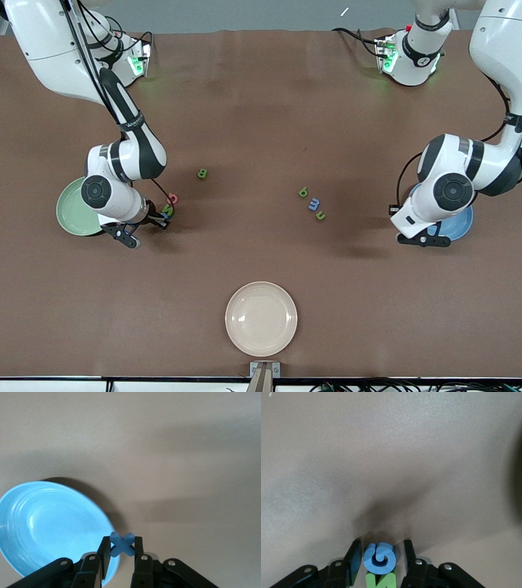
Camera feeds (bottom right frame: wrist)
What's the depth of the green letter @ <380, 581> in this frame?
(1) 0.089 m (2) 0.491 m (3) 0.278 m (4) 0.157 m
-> (4)
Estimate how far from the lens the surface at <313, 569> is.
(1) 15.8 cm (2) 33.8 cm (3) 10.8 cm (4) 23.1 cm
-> (3)
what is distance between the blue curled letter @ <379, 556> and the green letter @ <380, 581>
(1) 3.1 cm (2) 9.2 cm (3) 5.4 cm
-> (1)
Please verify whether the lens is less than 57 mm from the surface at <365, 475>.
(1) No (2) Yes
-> (1)
